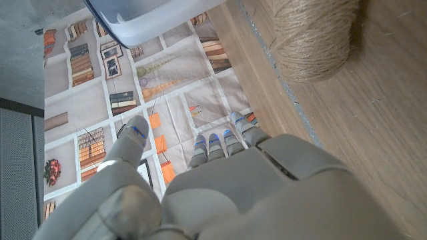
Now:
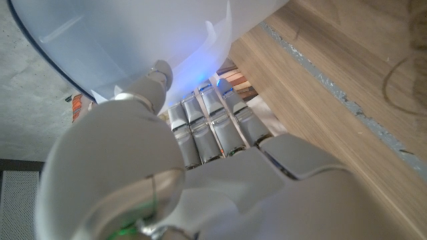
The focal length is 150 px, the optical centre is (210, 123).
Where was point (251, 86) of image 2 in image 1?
[227, 58]
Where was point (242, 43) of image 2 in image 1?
[224, 17]
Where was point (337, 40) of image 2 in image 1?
[272, 18]
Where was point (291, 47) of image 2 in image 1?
[251, 22]
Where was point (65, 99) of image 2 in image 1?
[35, 31]
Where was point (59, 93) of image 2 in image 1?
[28, 22]
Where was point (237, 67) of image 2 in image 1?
[218, 39]
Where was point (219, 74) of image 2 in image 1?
[201, 41]
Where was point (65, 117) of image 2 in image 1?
[33, 52]
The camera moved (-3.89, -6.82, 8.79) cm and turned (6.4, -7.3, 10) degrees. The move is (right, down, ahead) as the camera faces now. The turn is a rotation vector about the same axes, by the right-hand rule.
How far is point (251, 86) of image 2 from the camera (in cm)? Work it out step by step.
In image 1: (227, 58)
Lens distortion: small, but non-square pixels can throw off triangulation
Estimated depth ~ 55.8 cm
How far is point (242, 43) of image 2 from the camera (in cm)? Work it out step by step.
In image 1: (224, 17)
Lens distortion: small, but non-square pixels can throw off triangulation
Estimated depth ~ 43.7 cm
